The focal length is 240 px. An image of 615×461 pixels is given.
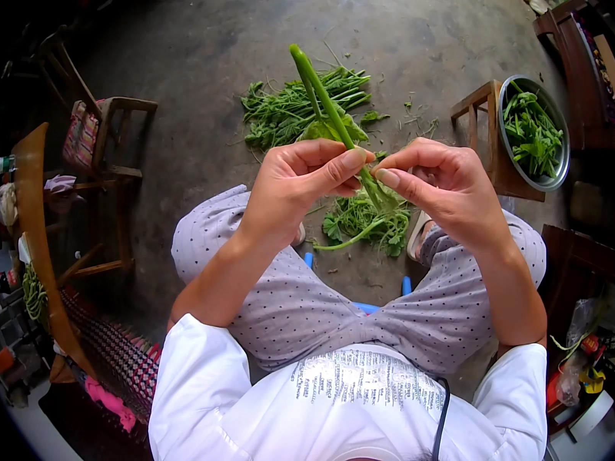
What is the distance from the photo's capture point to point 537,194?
36.0cm

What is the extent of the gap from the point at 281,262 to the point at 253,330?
5.31 inches

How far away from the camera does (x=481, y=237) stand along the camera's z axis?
0.143m

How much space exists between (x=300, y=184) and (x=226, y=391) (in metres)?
0.224

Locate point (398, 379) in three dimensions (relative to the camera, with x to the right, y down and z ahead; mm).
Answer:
(106, 179, 227)

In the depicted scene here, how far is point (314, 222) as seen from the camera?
2.466 feet

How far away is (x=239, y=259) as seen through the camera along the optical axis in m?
0.202

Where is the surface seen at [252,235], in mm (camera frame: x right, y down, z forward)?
(-45, 4, 191)

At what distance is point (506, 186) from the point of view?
0.379 m

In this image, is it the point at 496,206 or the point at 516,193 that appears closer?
the point at 496,206

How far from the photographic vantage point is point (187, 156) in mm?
770

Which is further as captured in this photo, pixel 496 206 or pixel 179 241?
pixel 179 241

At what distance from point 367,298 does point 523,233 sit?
0.617 metres

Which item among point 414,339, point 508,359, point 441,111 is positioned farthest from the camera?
point 441,111

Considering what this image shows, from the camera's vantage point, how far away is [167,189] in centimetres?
80.7

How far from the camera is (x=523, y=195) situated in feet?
1.229

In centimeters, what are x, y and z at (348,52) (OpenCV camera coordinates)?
(12.5, -58.5, 60.5)

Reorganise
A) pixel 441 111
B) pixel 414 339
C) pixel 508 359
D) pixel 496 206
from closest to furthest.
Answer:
1. pixel 496 206
2. pixel 508 359
3. pixel 414 339
4. pixel 441 111

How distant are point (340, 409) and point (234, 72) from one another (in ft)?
3.047

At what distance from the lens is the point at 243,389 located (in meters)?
0.222

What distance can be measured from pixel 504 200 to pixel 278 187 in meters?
0.795

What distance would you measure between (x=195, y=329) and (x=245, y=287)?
8.5 centimetres

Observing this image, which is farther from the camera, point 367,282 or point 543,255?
point 367,282
